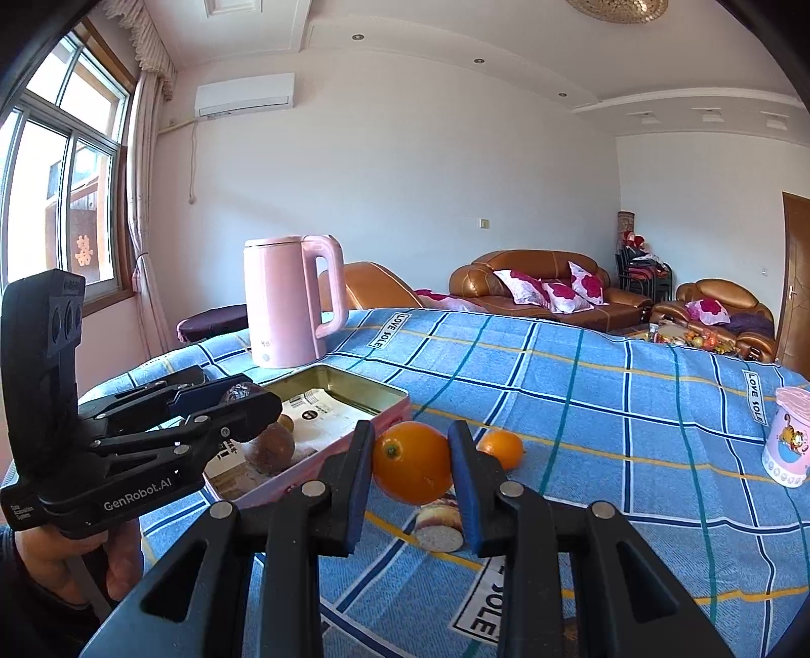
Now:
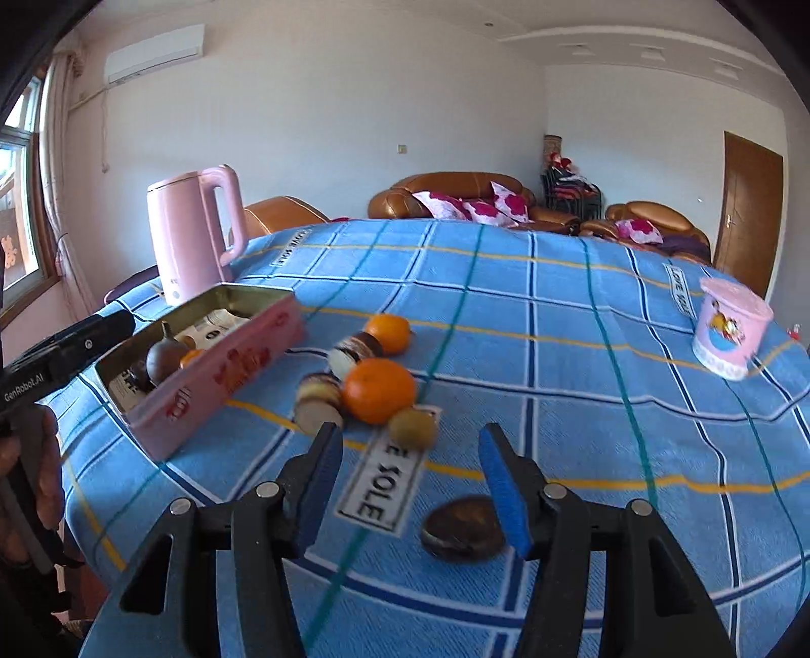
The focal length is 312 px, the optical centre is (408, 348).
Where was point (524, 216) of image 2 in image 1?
[600, 299]
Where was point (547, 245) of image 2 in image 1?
[640, 354]
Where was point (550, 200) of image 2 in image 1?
[623, 281]
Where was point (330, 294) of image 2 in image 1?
[434, 391]
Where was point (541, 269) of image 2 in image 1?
[635, 381]
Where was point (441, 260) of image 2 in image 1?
[544, 367]
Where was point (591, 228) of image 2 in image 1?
[662, 310]
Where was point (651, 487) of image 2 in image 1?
[714, 602]
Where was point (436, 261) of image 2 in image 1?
[539, 368]
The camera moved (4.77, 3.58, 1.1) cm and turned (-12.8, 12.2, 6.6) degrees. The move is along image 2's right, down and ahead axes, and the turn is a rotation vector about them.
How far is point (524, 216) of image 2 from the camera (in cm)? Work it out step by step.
Match in image 1: (600, 299)
Lens distortion: too large to triangulate
Depth by eye: about 272.5 cm
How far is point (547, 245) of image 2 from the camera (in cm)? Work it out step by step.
Match in image 1: (640, 354)
Lens distortion: too large to triangulate
Depth by eye: about 38.6 cm
